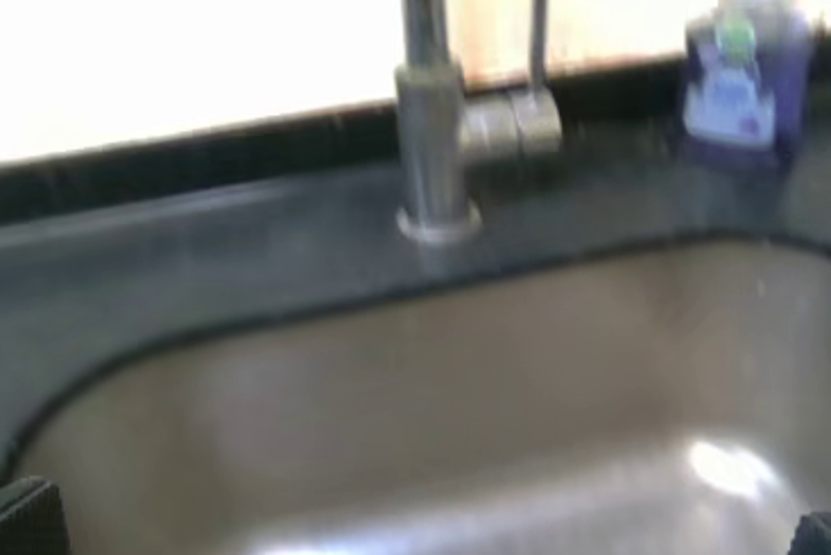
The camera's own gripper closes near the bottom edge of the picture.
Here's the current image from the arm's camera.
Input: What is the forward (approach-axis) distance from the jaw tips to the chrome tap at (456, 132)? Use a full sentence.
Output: Along the gripper's pointing direction, the chrome tap at (456, 132) lies ahead of the fingertips by 33.0 centimeters.
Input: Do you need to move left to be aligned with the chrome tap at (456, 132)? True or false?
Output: False.
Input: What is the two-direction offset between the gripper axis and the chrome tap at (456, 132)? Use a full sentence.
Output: The gripper should go 1.1 centimeters to the right and 4.8 centimeters down.
